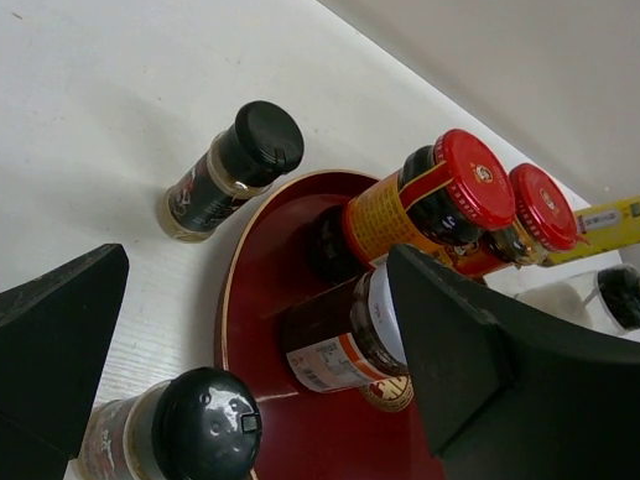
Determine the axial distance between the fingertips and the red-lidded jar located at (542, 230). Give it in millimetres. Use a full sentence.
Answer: The red-lidded jar located at (542, 230) lies ahead of the gripper tips, along the gripper axis, by 97 mm.
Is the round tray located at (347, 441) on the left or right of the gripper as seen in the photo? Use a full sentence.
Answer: To bring the tool in line with the round tray, nudge it right.
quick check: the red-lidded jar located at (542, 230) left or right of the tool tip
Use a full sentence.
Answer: In the photo, the red-lidded jar located at (542, 230) is found to the right of the gripper.
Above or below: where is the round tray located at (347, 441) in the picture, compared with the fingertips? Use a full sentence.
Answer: The round tray located at (347, 441) appears below the fingertips in the picture.
